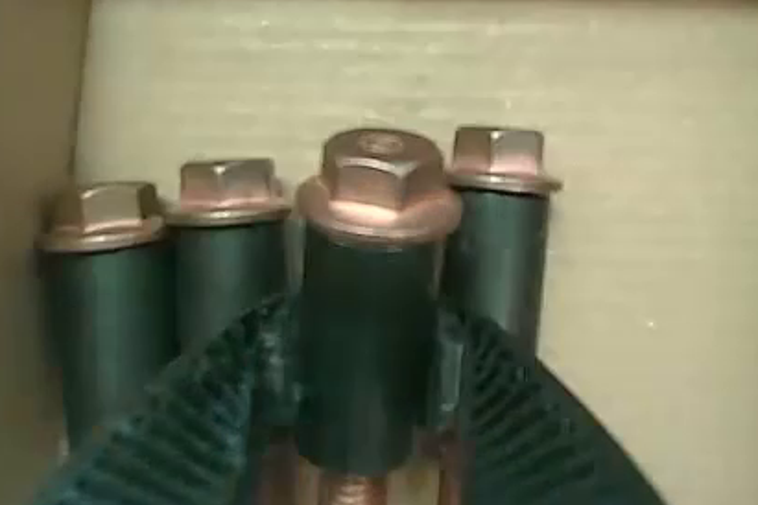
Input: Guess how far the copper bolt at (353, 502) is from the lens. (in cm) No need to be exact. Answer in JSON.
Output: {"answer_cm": 12}
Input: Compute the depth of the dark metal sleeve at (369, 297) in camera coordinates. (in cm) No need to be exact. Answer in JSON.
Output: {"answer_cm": 11}
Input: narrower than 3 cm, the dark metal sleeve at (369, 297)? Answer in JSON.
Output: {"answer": true}
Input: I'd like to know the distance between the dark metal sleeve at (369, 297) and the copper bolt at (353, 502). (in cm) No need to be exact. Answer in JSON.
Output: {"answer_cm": 3}
